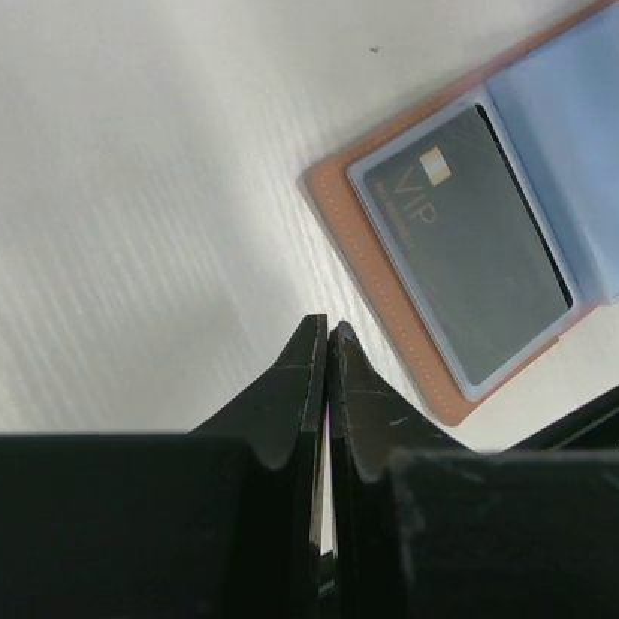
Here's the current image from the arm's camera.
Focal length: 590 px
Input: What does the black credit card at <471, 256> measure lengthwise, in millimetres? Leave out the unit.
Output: 85
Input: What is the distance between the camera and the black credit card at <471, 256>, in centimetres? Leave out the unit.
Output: 20.3
